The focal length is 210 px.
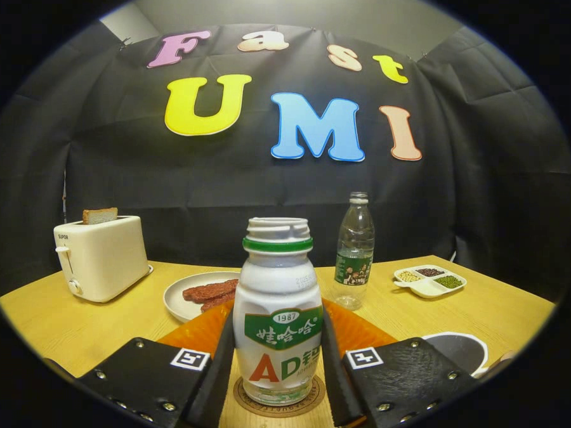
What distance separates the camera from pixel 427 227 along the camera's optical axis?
0.754m

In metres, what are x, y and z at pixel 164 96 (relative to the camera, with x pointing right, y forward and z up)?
(-0.433, 0.538, 0.492)

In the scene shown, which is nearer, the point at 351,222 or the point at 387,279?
the point at 351,222

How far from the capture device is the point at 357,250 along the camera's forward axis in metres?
0.258

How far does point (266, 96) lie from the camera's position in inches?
24.30

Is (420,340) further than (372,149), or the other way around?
(372,149)

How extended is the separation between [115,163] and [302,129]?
66.2 centimetres

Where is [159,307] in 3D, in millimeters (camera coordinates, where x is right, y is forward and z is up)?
(-202, 257, -170)

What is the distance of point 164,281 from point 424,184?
3.242 feet

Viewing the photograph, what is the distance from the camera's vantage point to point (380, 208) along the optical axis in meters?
0.711

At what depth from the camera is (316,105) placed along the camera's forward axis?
0.651 m

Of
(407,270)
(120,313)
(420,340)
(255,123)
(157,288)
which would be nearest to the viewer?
(420,340)

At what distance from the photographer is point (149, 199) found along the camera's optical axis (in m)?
0.553

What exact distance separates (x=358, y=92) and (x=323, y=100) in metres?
0.185

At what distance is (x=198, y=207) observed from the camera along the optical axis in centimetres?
58.7

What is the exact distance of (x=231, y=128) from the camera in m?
0.599

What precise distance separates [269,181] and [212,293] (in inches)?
17.37

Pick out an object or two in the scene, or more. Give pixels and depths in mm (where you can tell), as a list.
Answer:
- coaster (280, 411)
- cup (462, 350)
- water bottle (354, 253)
- plate (184, 306): 232 mm
- yoghurt-drink bottle (278, 312): 89 mm
- divided dish (429, 279): 356 mm
